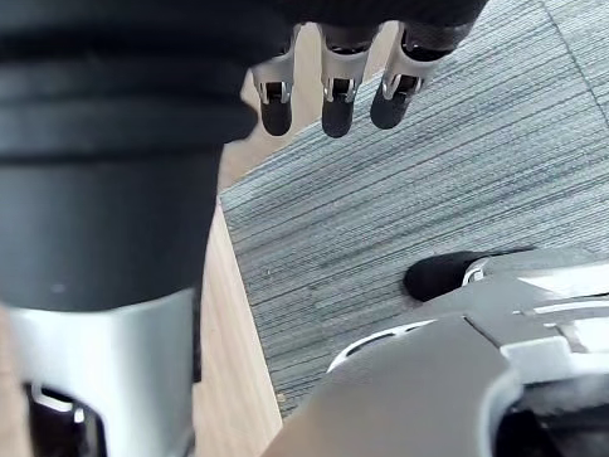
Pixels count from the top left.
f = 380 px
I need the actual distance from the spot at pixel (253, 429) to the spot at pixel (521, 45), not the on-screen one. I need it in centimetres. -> 71.5 cm.
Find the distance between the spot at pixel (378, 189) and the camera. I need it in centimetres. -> 63.0 cm.
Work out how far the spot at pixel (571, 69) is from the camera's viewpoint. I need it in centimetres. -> 56.0 cm.
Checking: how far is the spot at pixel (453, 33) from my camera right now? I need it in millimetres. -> 102 mm.
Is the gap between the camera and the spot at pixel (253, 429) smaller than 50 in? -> Yep.
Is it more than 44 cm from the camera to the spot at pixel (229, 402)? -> Yep.
